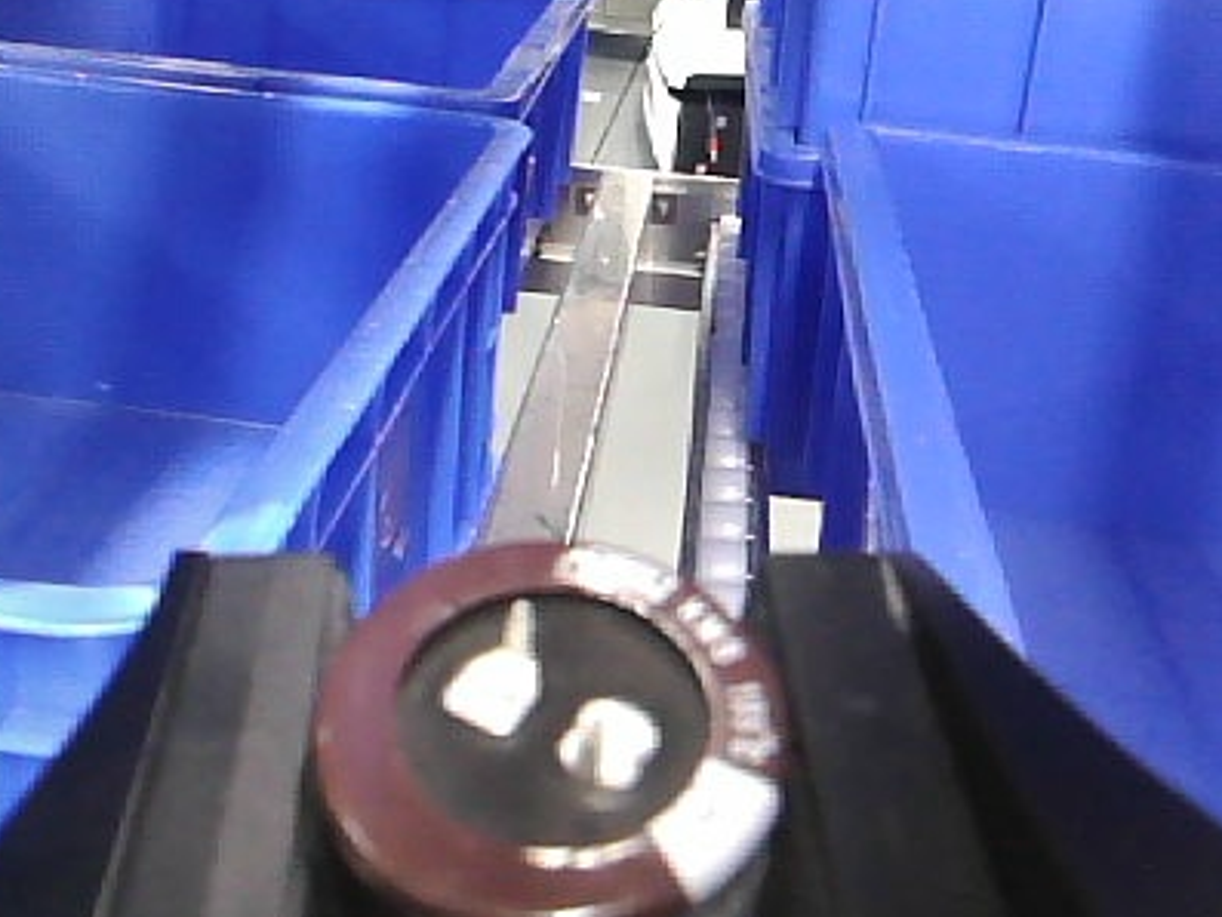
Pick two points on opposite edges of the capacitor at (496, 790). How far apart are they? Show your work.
Physical size ≈ 2.5 cm
Edge pixels: (321, 790), (777, 790)
Size in the image = 777 − 321 = 456 px
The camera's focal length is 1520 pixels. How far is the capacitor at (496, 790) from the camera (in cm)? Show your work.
Depth = focal length × physical size ÷ size in the image = 1520 × 2.5 ÷ 456 = 8.3 cm
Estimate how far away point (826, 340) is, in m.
0.64
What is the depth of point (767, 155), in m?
0.65
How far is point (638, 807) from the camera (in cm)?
8.4
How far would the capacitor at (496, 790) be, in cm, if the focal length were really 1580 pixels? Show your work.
Depth = focal length × physical size ÷ size in the image = 1580 × 2.5 ÷ 456 = 8.7 cm
